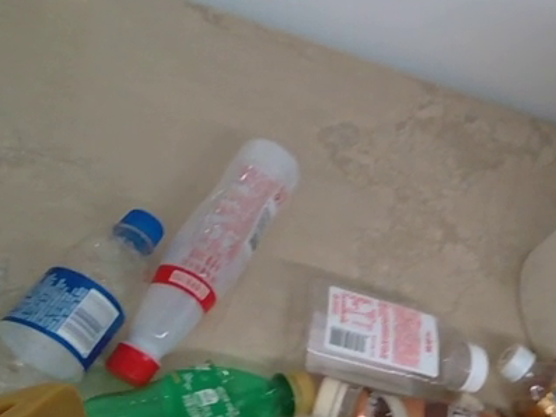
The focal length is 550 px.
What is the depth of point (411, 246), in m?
0.527
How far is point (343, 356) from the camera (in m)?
0.384
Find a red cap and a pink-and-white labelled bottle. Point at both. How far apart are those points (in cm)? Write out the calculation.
Red cap: pixel (130, 364), depth ~ 33.7 cm
Pink-and-white labelled bottle: pixel (210, 249), depth ~ 37.5 cm
Difference in the image plane ~ 8.0 cm
Depth difference = 37.5 - 33.7 = 3.8 cm
Distance = sqrt(difference in the image plane**2 + depth difference**2) = sqrt(8.0**2 + 3.8**2) = 8.9 cm
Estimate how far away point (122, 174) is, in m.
0.440
